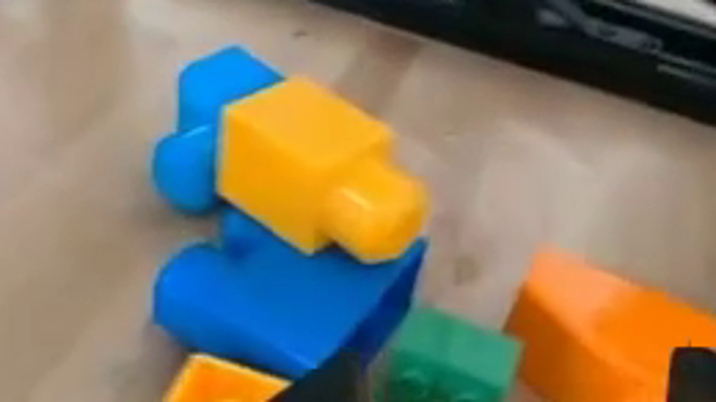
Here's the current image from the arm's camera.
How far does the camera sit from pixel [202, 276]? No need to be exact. 246 mm
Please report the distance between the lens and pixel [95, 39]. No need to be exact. 381 mm
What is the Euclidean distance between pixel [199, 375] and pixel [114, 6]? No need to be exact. 233 mm
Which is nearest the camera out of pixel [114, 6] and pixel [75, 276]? Pixel [75, 276]
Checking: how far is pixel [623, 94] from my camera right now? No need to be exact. 417 mm
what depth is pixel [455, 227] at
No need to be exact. 324 mm
